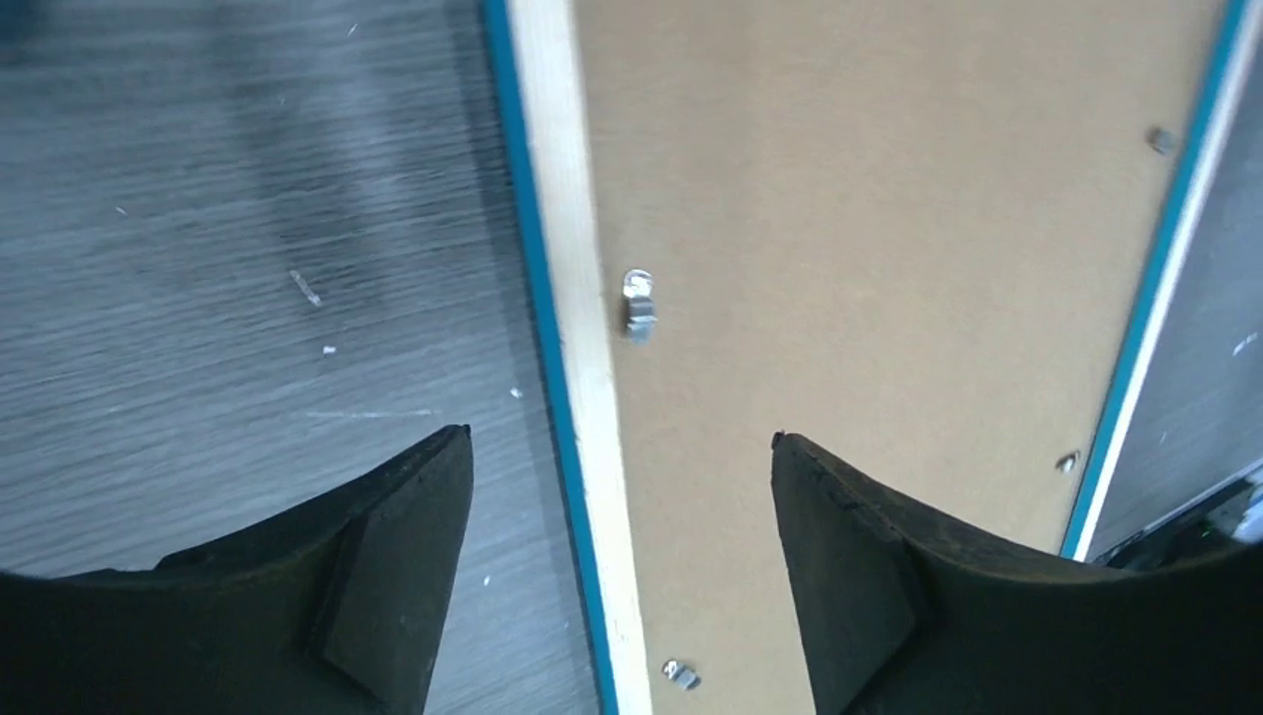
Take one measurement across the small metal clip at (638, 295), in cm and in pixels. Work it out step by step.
Physical size ≈ 2.4 cm
Edges: (637, 269), (642, 342)
Apparent size = √((642 - 637)² + (342 - 269)²) = 73 px
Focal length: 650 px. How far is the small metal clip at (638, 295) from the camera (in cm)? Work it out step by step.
Depth = focal length · physical size / apparent size = 650 · 2.4 / 73 = 21.4 cm
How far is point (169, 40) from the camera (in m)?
0.134
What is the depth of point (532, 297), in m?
0.194
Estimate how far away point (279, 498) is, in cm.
18.2
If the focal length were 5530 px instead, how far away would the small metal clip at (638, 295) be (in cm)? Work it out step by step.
Depth = focal length · physical size / apparent size = 5530 · 2.4 / 73 = 181.8 cm
